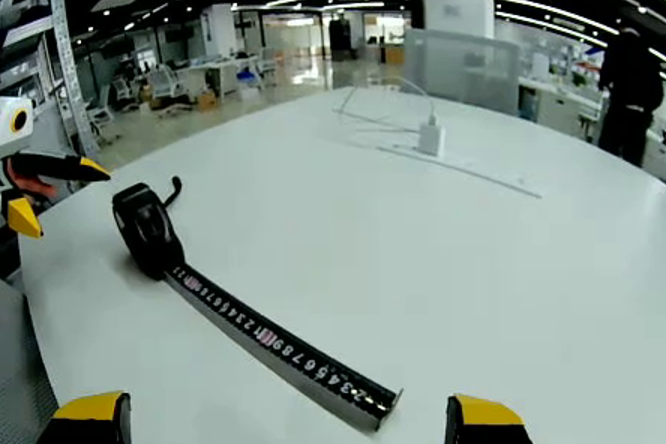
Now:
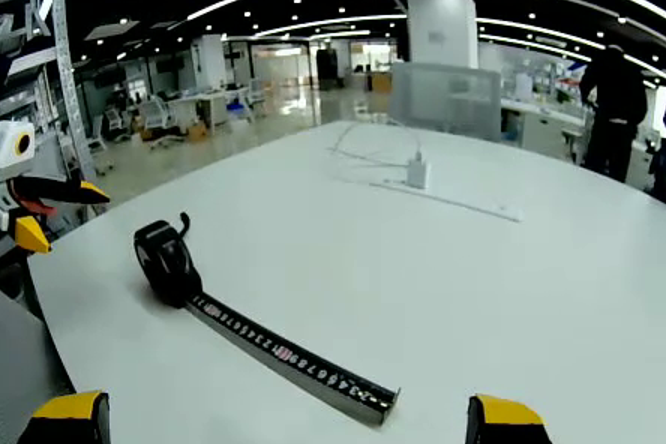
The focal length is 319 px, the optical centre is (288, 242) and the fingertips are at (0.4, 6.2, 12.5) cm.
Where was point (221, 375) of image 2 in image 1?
[204, 359]
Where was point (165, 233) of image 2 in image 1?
[142, 196]
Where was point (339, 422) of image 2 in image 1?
[327, 424]
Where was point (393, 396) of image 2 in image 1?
[393, 398]
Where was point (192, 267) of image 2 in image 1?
[173, 235]
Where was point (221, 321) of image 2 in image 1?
[201, 296]
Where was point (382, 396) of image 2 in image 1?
[380, 396]
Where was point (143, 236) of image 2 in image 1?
[119, 200]
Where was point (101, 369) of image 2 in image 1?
[78, 349]
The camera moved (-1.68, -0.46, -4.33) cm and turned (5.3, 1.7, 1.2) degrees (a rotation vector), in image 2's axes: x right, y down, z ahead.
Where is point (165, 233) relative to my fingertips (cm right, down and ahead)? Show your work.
Same point in image 1: (142, 196)
Lens distortion: too large to triangulate
Estimated depth ≈ 32.2 cm
Right of the camera ≈ -13.1 cm
Down from the camera ≈ -1.0 cm
From the fingertips = (right, down, depth) − fingertips = (-13.1, -1.0, 32.2) − (0.4, 6.2, 12.5) = (-13.5, -7.2, 19.7) cm
Between the fingers? no
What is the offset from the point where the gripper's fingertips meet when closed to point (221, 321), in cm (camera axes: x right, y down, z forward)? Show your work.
Same point in image 1: (201, 296)
Lens distortion: small
Without the rotation = (201, 296) rotated by (-5.3, -1.7, -1.2) degrees = (190, 330)
Shift in x = 190 − 221 = -31 px
Pixels from centre = 190 − 288 = -98 px
Depth = (focal length × move right − pixels from centre × move ahead) ÷ shift = (319 × (-1.68) − (-98) × (-4.33)) ÷ (-31) = (-535.92 − 424.34) ÷ (-31) = -960.26 ÷ (-31) = 31.0 cm
Right of the camera ≈ -6.8 cm
Down from the camera ≈ 8.0 cm
From the fingertips = (right, down, depth) − fingertips = (-6.8, 8.0, 31.0) − (0.4, 6.2, 12.5) = (-7.2, 1.8, 18.5) cm
Between the fingers? no
